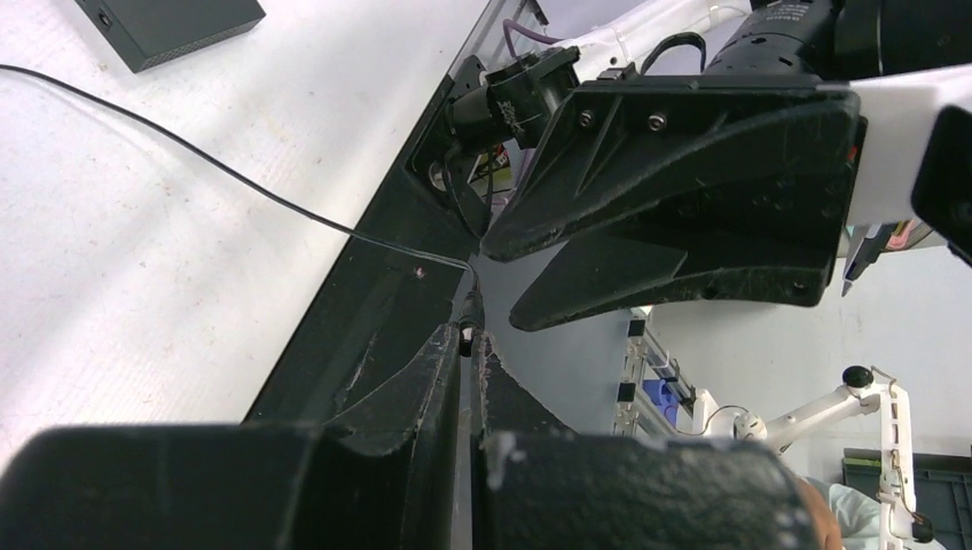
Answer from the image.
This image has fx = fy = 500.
[INFO] axial distance tip to the black switch box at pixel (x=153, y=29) (cm): 23
[INFO] L/R of the black switch box w.r.t. gripper: left
